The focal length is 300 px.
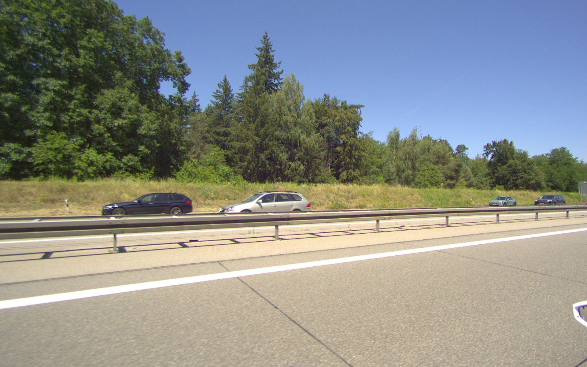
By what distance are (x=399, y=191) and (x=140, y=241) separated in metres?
38.3

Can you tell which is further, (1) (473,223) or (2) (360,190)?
(2) (360,190)

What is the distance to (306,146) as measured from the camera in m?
52.1

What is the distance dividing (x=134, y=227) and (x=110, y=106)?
32.1m

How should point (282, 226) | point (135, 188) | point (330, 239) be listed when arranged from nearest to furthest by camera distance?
point (330, 239)
point (282, 226)
point (135, 188)

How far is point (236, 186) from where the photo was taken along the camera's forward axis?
30.4 meters

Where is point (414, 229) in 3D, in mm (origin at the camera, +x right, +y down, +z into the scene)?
(4108, 1455, 10418)

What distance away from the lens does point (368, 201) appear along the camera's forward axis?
3553 centimetres

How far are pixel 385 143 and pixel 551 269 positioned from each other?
2739 inches

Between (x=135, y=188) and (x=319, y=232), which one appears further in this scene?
(x=135, y=188)

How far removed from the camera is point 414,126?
6296 centimetres

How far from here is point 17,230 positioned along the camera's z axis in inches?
218

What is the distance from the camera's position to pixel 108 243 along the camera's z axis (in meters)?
7.32

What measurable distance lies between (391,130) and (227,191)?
45111mm

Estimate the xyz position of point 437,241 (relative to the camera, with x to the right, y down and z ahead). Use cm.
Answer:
(387, 146, 823)

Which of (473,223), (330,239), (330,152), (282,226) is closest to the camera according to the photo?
(330,239)

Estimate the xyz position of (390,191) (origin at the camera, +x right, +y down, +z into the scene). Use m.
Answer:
(12.63, 0.76, 40.19)

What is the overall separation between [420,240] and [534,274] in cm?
298

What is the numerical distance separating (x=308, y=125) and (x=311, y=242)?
45.2 meters

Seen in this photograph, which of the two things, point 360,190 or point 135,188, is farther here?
point 360,190

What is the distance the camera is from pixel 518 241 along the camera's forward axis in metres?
8.50

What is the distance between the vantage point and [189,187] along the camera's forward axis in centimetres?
2794

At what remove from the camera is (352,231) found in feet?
32.3
